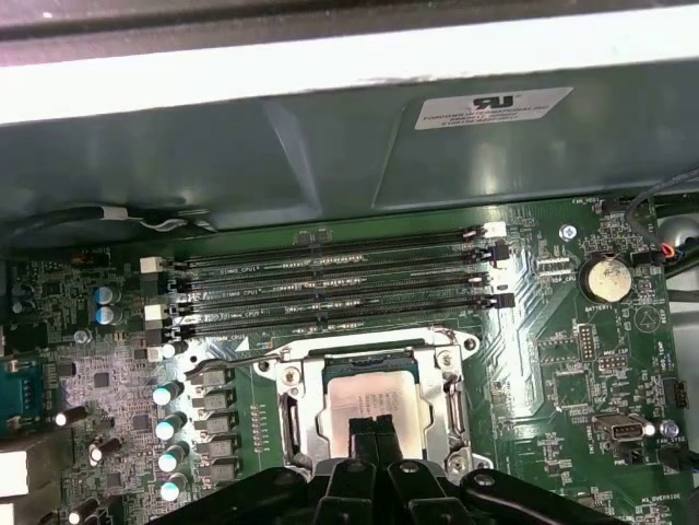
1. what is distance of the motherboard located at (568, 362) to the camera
About 19.9 cm from the camera.
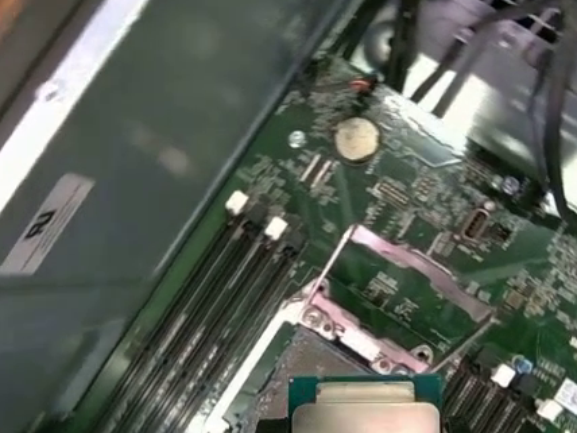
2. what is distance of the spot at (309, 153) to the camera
About 25.1 cm from the camera.
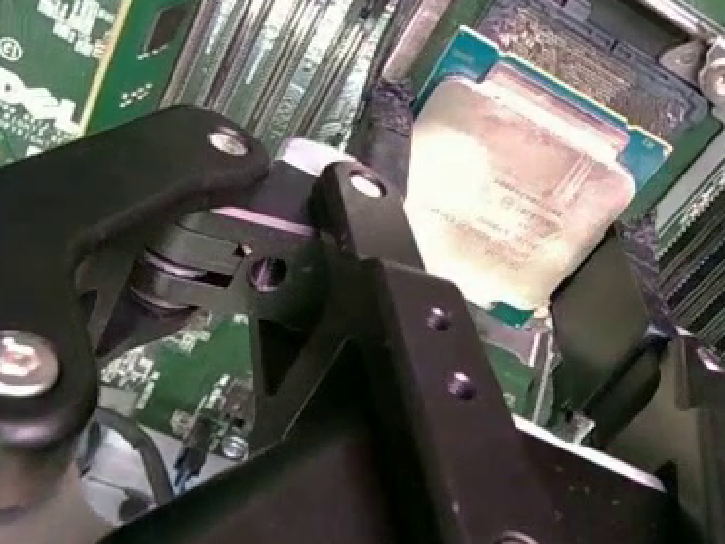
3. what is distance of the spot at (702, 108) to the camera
About 15.6 cm from the camera.
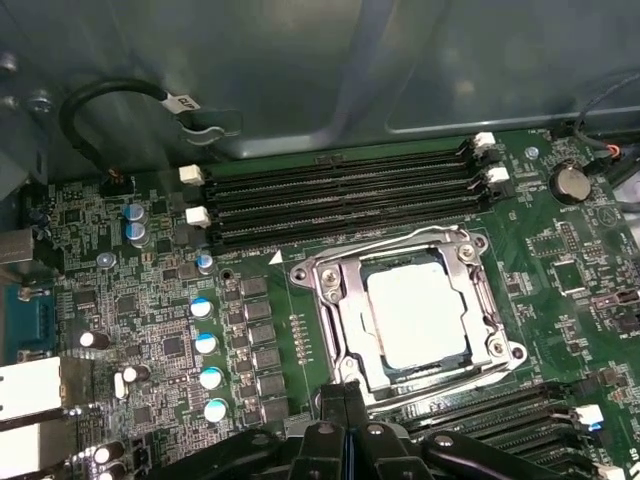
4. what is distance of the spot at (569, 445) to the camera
About 17.1 cm from the camera.
